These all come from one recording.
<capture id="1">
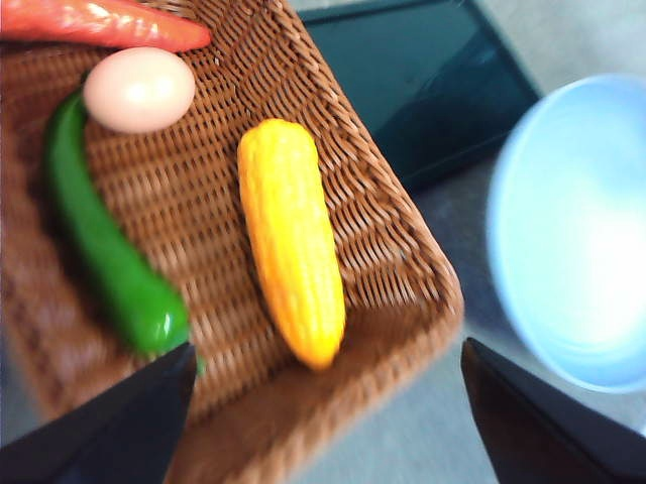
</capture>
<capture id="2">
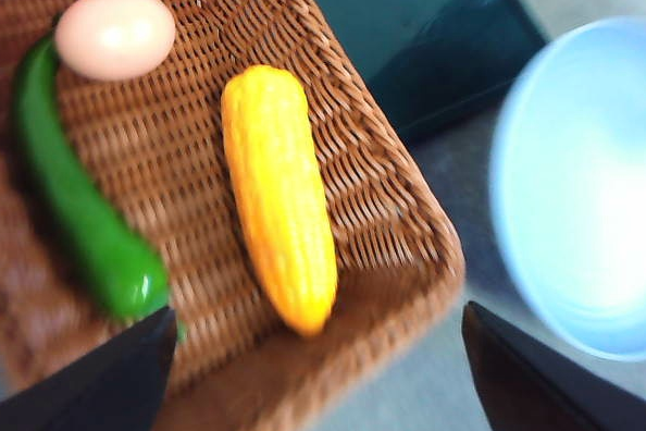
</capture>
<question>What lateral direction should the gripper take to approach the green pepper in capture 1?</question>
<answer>Left</answer>
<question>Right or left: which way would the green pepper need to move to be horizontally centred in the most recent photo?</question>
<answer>Right</answer>
